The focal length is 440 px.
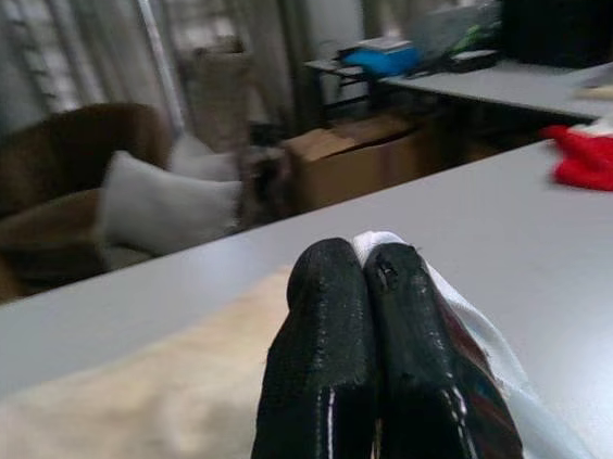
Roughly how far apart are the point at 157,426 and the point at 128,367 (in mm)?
85

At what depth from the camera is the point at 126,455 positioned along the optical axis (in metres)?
0.263

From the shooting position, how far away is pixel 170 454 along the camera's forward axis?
247mm

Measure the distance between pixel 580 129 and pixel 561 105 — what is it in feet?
0.618

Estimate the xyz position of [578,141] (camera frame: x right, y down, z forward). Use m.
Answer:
(0.404, -0.131, 0.640)

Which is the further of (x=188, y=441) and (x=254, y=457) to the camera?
(x=188, y=441)

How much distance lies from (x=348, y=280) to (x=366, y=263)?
1.1cm

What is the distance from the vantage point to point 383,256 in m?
0.086

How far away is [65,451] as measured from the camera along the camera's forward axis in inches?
10.75

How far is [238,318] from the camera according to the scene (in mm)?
390

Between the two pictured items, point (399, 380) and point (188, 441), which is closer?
point (399, 380)

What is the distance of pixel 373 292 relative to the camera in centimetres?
7.8

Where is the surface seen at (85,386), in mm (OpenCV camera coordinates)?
(-157, 112, 322)

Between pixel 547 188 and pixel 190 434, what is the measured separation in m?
0.532

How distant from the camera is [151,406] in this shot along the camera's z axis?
11.25 inches

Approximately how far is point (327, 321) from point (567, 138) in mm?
726

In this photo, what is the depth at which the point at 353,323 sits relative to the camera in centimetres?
6.7

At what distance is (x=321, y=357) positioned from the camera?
0.062m

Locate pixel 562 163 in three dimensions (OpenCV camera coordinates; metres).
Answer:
(0.346, -0.090, 0.585)
